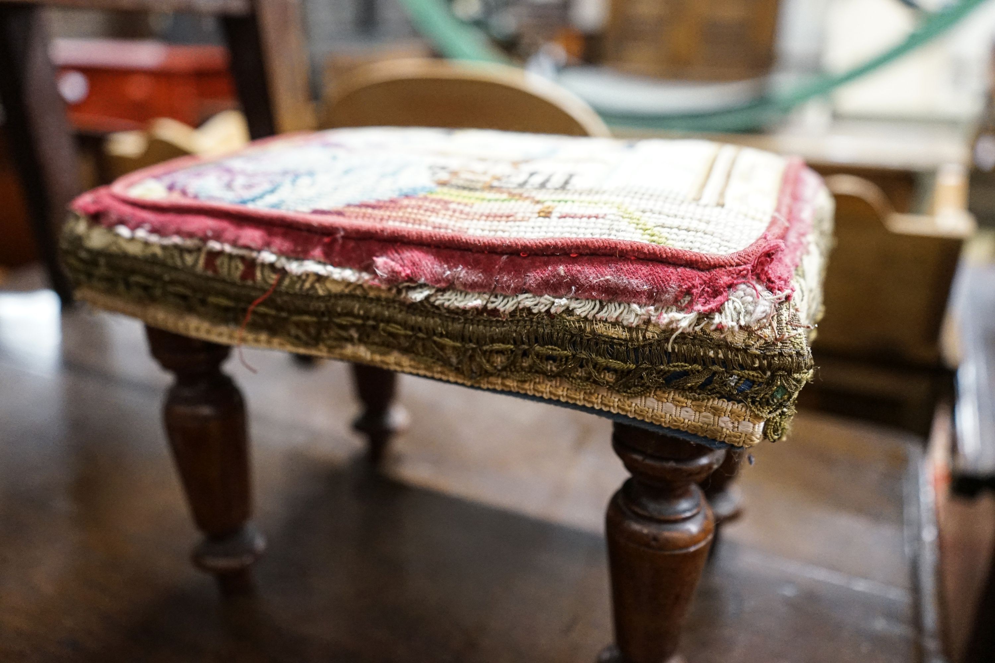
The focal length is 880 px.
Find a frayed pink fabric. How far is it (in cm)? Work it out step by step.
Pixel: (478, 254)
Opposite edges: (72, 206), (794, 266)
Size in the image = √((794 - 72)² + (266 - 206)²) = 724 px
Physical size ≈ 30.6 cm
Depth = focal length · physical size / size in the image = 880 · 30.6 / 724 = 37.2 cm
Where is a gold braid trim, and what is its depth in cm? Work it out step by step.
Pixel: (470, 340)
Opposite edges: (70, 269), (792, 399)
Size in the image = √((792 - 70)² + (399 - 269)²) = 734 px
Physical size ≈ 31.1 cm
Depth = focal length · physical size / size in the image = 880 · 31.1 / 734 = 37.3 cm
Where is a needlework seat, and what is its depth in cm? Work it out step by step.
Pixel: (487, 265)
Opposite edges: (69, 229), (815, 294)
Size in the image = √((815 - 69)² + (294 - 229)²) = 749 px
Physical size ≈ 33.1 cm
Depth = focal length · physical size / size in the image = 880 · 33.1 / 749 = 38.9 cm
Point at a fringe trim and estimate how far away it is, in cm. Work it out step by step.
Pixel: (632, 315)
Opposite edges: (85, 231), (771, 325)
Size in the image = √((771 - 85)² + (325 - 231)²) = 692 px
Physical size ≈ 27.0 cm
Depth = focal length · physical size / size in the image = 880 · 27.0 / 692 = 34.3 cm
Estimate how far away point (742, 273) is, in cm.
33.1
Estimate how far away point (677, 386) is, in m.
0.338
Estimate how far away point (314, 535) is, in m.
0.608
